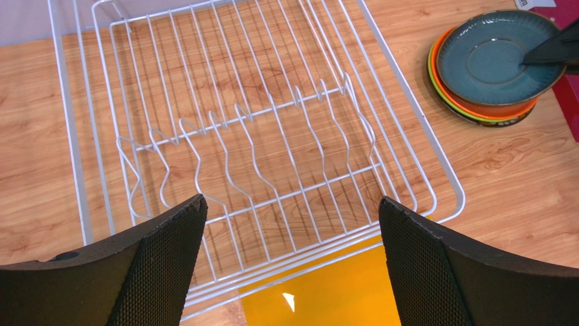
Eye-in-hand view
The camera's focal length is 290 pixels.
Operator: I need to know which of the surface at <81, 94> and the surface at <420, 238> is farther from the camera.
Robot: surface at <81, 94>
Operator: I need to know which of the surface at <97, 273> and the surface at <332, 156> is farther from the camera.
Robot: surface at <332, 156>
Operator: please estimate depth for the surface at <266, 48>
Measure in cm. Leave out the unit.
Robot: 42.2
